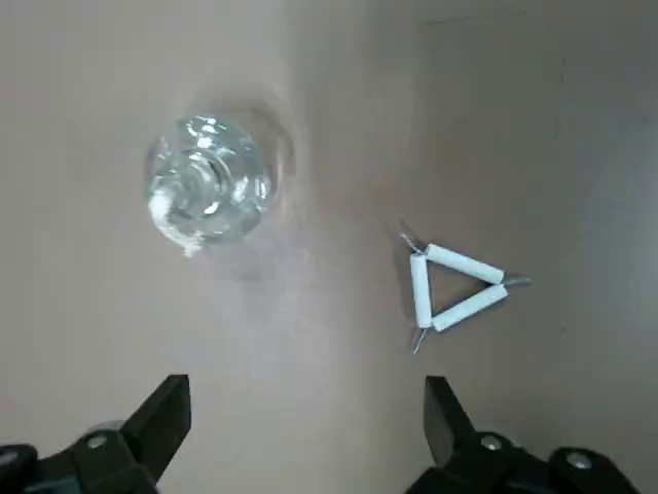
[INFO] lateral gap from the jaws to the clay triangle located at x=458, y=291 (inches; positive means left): -3.9
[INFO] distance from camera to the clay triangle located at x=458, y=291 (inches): 11.5
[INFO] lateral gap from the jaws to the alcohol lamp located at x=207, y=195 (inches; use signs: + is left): 2.4
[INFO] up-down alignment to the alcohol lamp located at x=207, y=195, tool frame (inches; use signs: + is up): 2.9
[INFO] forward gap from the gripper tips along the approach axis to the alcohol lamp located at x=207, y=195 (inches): 3.0
